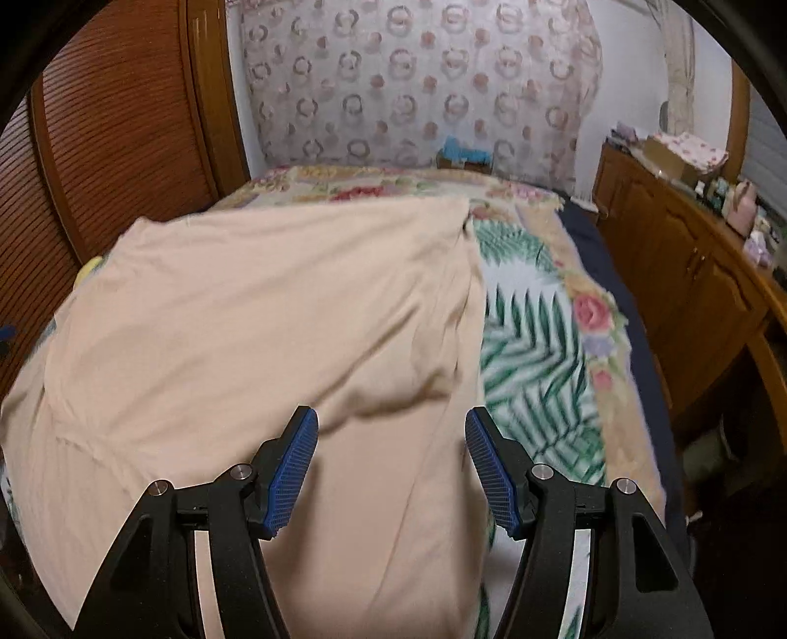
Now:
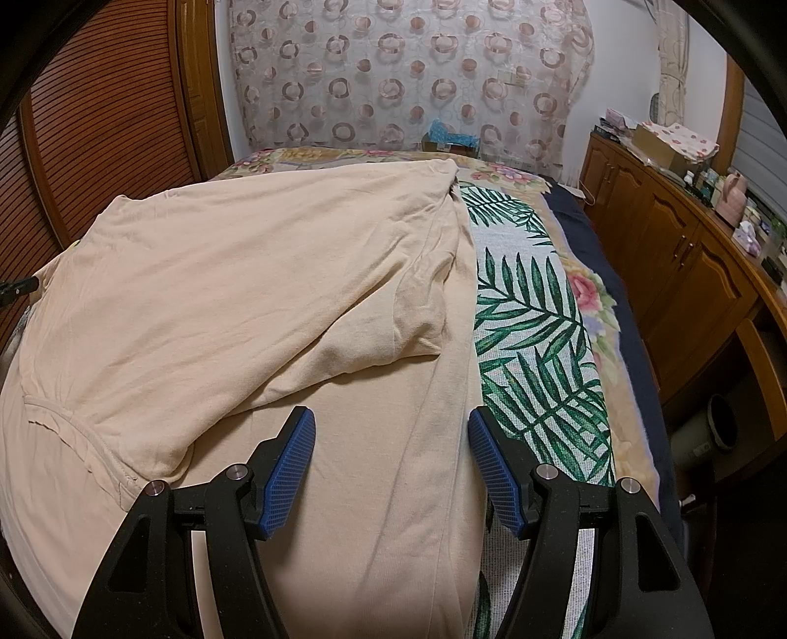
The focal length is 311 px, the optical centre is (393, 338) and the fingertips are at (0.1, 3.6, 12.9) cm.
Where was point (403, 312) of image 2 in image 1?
[419, 356]
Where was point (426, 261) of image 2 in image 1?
[441, 306]
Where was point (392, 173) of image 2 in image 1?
[408, 210]
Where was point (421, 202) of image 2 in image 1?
[435, 244]
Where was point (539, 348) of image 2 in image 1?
[543, 384]
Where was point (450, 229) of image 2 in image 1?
[463, 273]
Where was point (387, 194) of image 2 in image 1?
[403, 234]
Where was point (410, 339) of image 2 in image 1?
[426, 381]
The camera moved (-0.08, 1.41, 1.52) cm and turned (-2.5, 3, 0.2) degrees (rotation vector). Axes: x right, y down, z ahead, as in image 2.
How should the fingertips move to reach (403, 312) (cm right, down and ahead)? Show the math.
Match in image 1: (419, 356)
Lens distortion: small
With the camera's turn undone = (419, 356) rotated by (2.5, -3, -0.2) degrees = (403, 342)
Disparity in y = 342 - 312 = 30 px
Pixels from centre = 342 - 338 = 4 px
Depth = (focal length · move down - pixels from centre · move ahead) / disparity = (311 · 1.41 - 4 · 1.52) / 30 = (438.51 - 6.08) / 30 = 432.43 / 30 = 14.4 cm
Right of the camera = (x - centre x) · depth / focal length = (403 - 393) · 14.4 / 311 = 0.5 cm
Down from the camera = (y - centre y) · depth / focal length = (312 - 338) · 14.4 / 311 = -1.2 cm
From the fingertips = (right, down, depth) - fingertips = (0.5, -1.2, 14.4) - (0.1, 3.6, 12.9) = (0.4, -4.8, 1.5) cm
Between the fingers? no
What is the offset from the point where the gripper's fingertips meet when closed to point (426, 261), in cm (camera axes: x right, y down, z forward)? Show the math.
Match in image 1: (441, 306)
Lens distortion: small
With the camera's turn undone = (441, 306) rotated by (2.5, -3, -0.2) degrees = (425, 292)
Disparity in y = 292 - 261 = 31 px
Pixels from centre = 292 - 338 = -46 px
Depth = (focal length · move down - pixels from centre · move ahead) / disparity = (311 · 1.41 - (-46) · 1.52) / 31 = (438.51 - (-69.92)) / 31 = 508.43 / 31 = 16.4 cm
Right of the camera ≈ 1.8 cm
Down from the camera ≈ -4.2 cm
From the fingertips = (right, down, depth) - fingertips = (1.8, -4.2, 16.4) - (0.1, 3.6, 12.9) = (1.7, -7.8, 3.5) cm
Between the fingers? no
